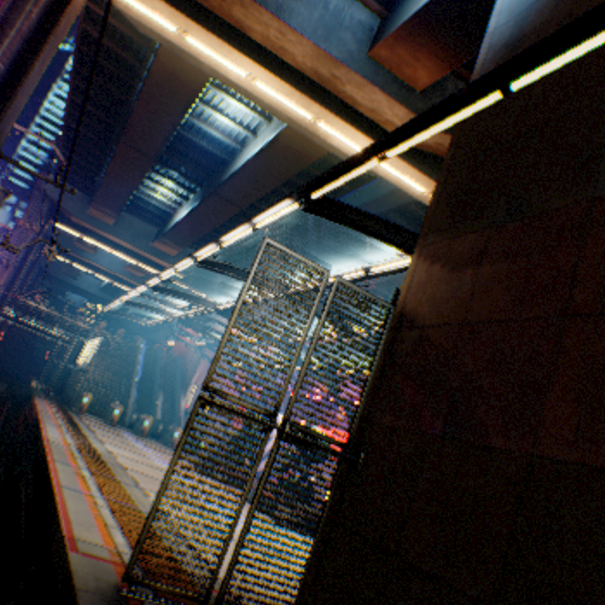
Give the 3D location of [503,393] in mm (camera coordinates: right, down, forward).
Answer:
(2248, 1007, 6345)

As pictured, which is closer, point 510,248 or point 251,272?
point 510,248

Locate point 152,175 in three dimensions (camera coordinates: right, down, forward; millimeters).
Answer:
(-9818, -8360, 35560)

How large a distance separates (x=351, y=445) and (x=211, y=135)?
22.9 metres

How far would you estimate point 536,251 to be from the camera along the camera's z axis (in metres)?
6.88

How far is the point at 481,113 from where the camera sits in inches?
370

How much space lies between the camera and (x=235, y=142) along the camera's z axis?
27.4 meters

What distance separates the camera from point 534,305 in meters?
6.52

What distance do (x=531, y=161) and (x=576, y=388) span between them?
11.6 feet

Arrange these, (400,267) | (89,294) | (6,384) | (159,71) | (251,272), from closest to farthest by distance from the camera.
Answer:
(251,272)
(400,267)
(159,71)
(6,384)
(89,294)

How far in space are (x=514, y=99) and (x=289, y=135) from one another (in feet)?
48.0

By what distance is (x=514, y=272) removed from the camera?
7053 millimetres

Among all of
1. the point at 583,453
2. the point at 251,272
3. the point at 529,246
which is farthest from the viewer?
the point at 251,272

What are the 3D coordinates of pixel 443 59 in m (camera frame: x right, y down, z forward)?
(4.00, -6.97, 15.84)

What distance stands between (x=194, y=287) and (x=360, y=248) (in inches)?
742

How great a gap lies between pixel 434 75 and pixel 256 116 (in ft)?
32.2

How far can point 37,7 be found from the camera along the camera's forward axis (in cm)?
1311

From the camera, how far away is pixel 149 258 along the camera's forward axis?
152 ft

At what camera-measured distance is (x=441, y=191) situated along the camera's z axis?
370 inches

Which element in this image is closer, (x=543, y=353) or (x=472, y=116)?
(x=543, y=353)

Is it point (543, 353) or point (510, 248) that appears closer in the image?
point (543, 353)

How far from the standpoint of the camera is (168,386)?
152ft

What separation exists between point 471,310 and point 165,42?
15.3 metres
